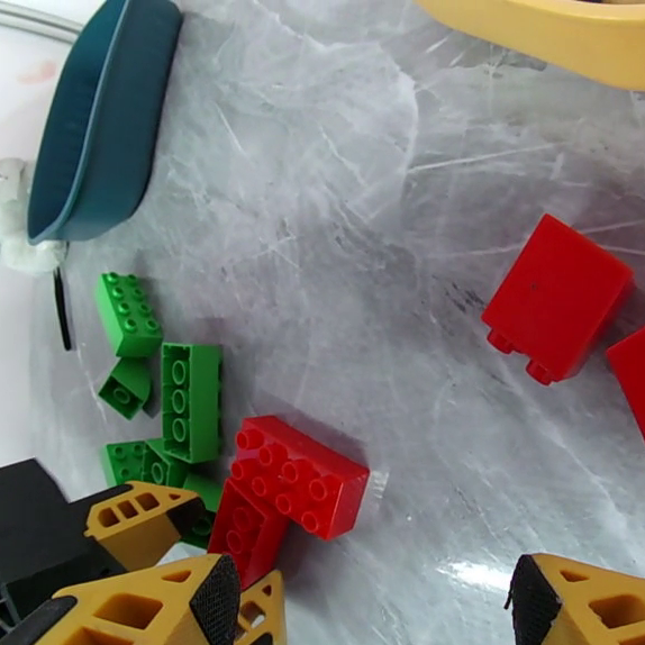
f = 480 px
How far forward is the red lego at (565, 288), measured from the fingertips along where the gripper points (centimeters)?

Something like 6.2 cm.

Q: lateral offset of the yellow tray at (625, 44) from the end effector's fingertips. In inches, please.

About 2.8 in right.

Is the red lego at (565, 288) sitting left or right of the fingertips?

I'm going with right.

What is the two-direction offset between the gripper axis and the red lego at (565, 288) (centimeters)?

Move 5.3 cm right and 4.1 cm up.

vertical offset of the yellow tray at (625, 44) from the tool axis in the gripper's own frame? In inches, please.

Move 4.6 in up.

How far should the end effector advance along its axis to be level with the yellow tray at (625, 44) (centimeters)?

Still 6.8 cm.

